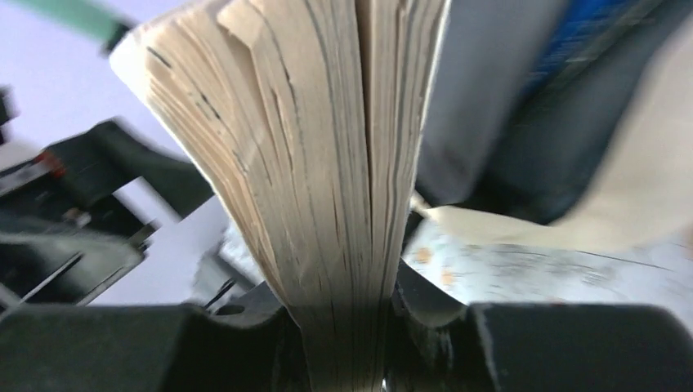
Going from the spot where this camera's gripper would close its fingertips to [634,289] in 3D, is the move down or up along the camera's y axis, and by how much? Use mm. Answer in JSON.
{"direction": "down", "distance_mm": 47}

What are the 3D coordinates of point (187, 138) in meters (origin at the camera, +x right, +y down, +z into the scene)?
(-0.030, -0.011, 0.065)

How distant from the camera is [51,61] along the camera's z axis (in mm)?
604

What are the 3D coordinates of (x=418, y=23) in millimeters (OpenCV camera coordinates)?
(12, -31, 61)

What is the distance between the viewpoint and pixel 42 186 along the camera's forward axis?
24.5 cm

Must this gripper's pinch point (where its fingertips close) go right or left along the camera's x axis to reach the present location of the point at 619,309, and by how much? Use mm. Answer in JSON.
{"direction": "right", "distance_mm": 27}

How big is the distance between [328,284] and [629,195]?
0.752 ft

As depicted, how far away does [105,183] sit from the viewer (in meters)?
0.27

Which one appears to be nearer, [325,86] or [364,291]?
[325,86]

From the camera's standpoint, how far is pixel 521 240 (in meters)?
0.28

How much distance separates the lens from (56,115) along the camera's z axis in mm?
622

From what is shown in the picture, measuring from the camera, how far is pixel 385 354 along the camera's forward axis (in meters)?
0.10

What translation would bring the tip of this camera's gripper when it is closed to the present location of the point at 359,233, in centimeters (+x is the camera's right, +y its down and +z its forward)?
(0.3, -1.1, -7.3)

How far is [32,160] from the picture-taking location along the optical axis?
0.804 ft

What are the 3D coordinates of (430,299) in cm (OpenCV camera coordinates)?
(1.8, 2.3, 8.1)

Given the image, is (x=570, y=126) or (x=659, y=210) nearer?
(x=659, y=210)

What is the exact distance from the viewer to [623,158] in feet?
0.70

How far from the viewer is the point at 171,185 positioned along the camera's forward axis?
0.28m

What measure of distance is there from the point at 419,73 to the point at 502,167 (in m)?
0.28

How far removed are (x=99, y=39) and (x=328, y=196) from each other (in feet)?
1.18

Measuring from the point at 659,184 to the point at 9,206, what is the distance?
412mm

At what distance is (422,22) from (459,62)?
0.24 m

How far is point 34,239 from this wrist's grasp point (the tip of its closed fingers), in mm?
172

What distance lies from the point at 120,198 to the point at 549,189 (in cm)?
34.1

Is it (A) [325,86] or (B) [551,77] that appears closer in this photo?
(A) [325,86]

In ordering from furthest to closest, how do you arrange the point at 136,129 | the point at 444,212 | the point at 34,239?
1. the point at 136,129
2. the point at 444,212
3. the point at 34,239

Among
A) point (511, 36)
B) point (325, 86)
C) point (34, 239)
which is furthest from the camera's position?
point (511, 36)
